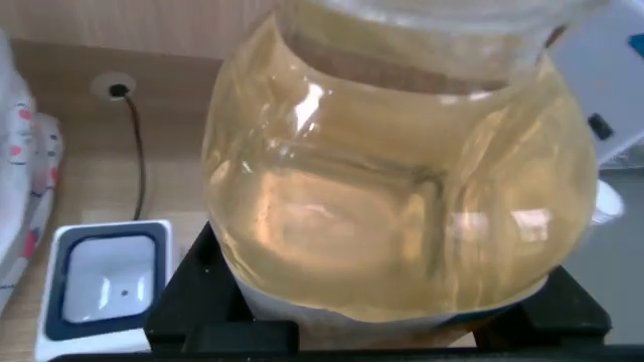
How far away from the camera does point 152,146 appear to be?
1.500 ft

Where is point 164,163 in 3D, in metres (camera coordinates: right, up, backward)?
(-0.213, 0.022, -0.448)

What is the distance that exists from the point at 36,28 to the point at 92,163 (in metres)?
0.215

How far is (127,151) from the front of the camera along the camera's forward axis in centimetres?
44.2

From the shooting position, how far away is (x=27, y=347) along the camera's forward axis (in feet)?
0.962

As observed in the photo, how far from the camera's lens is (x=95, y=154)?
1.396 ft

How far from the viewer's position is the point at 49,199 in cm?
37.0

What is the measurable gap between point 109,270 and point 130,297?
0.106 ft

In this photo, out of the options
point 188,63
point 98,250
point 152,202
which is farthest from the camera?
point 188,63

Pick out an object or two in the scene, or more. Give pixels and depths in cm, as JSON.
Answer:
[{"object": "white barcode scanner", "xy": [101, 277], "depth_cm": 29.4}]

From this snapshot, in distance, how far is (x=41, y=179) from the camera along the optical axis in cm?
36.5

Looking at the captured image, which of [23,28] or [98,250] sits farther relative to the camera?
[23,28]

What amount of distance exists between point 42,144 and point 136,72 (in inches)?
7.33

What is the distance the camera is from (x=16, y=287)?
0.319 m

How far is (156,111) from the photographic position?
49.3 centimetres

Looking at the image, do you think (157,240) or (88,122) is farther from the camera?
(88,122)

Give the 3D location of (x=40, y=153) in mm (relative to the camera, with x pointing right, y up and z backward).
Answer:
(-324, 30, -377)

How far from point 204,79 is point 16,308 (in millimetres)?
388
